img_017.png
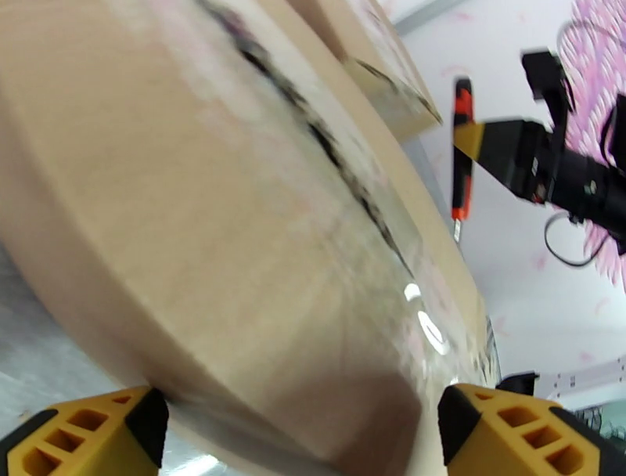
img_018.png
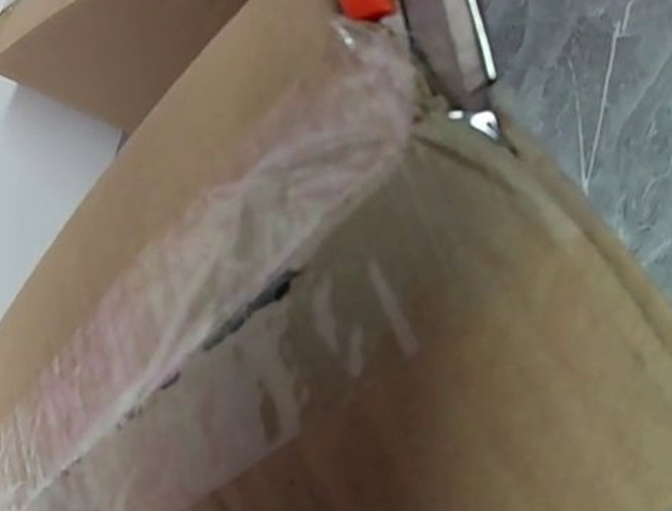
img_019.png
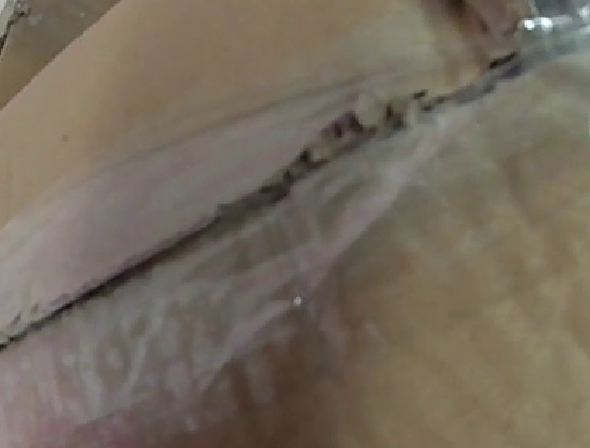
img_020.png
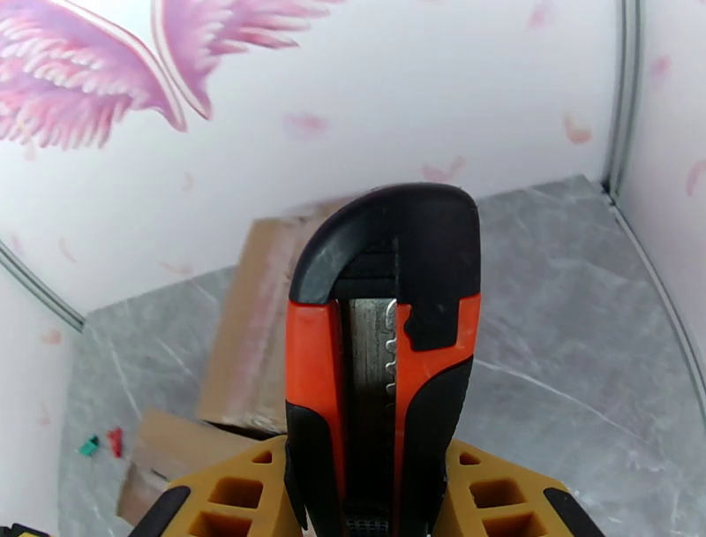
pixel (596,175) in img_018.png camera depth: 0.239 m
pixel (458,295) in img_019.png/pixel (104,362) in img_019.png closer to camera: pixel (458,295) in img_019.png
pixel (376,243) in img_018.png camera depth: 0.089 m
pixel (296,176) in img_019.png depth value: 0.088 m
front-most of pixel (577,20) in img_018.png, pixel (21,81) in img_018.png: pixel (577,20) in img_018.png
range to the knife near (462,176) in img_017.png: 0.268 m
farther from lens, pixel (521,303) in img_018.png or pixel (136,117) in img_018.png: pixel (136,117) in img_018.png
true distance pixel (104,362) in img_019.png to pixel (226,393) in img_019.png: 0.027 m
